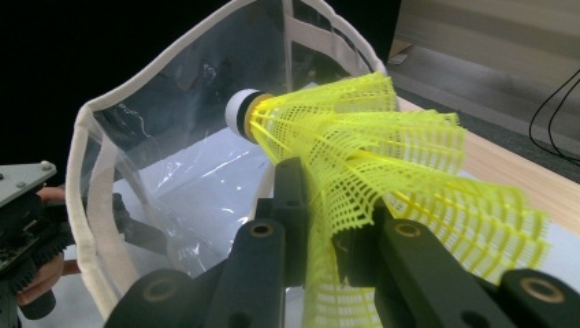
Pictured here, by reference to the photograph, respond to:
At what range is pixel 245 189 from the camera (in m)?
0.391

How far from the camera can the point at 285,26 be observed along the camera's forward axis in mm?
344

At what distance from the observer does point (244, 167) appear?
0.419 meters

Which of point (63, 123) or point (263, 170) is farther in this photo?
point (63, 123)

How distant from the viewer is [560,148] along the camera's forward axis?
126.7 centimetres

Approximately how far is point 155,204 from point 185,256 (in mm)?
95

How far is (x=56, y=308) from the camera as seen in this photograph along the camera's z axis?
1.003 ft

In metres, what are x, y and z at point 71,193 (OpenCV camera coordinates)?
(-0.138, 0.018, 0.187)

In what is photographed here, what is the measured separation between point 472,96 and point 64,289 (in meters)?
1.843

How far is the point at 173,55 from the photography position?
0.244m

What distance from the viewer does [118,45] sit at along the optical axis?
806 millimetres

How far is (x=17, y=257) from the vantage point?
0.201 m

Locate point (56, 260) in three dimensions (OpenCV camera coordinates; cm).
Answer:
(-18.4, 7.6, 23.4)

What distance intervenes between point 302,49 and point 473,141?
0.966ft

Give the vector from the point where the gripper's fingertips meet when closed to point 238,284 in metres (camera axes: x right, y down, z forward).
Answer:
(-0.018, 0.014, -0.057)

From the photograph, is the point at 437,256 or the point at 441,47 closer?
the point at 437,256

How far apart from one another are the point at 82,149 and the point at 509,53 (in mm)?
1536

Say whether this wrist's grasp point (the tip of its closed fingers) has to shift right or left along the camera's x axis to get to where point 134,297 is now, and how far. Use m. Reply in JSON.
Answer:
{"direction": "left", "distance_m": 0.038}

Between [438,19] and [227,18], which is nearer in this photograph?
[227,18]

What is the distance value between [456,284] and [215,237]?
0.316 metres

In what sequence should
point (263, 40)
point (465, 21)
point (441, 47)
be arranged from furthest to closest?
point (441, 47)
point (465, 21)
point (263, 40)

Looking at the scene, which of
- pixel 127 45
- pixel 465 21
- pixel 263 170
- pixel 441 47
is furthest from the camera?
pixel 441 47

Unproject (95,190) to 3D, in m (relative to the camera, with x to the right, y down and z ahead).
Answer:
(-0.148, 0.020, 0.225)

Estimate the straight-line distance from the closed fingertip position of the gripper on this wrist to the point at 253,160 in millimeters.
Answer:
319

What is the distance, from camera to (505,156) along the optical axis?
1.366 ft

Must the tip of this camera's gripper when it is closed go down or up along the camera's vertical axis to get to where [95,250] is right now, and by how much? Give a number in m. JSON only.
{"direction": "down", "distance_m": 0.045}

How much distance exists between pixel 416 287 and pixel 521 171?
44.8 centimetres
